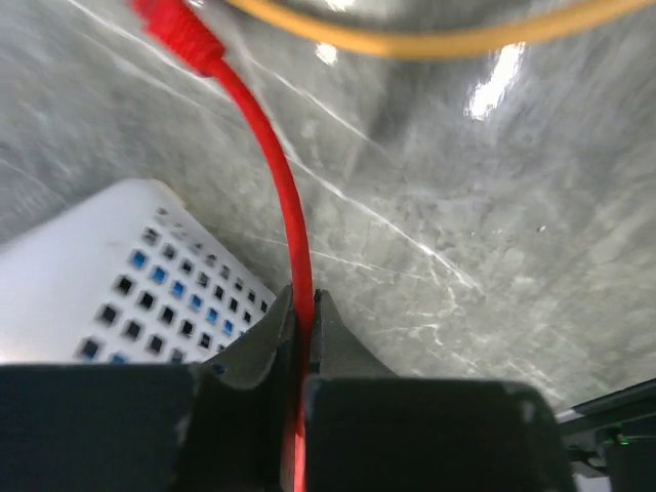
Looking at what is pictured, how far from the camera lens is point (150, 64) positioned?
0.484 ft

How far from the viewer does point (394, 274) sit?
20.5 centimetres

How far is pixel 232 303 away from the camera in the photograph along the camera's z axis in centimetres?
19.5

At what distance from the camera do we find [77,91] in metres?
0.167

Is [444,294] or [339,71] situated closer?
[339,71]

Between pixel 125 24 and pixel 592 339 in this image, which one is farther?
pixel 592 339

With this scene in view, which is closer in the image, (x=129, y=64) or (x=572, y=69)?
(x=572, y=69)

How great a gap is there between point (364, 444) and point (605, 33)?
0.408ft

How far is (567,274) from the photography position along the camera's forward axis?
174 millimetres

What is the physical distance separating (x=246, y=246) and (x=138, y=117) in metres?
0.083

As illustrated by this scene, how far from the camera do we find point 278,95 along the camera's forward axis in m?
0.144

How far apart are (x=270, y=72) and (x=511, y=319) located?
6.61 inches

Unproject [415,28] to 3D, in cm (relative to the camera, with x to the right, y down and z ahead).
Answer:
(2.6, -6.4, 11.5)

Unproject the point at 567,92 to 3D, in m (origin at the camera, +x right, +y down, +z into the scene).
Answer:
(0.071, -0.046, 0.118)

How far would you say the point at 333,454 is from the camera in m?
0.029

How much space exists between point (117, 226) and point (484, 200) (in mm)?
143

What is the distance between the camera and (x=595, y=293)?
0.586 ft

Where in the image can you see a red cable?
[288,196]
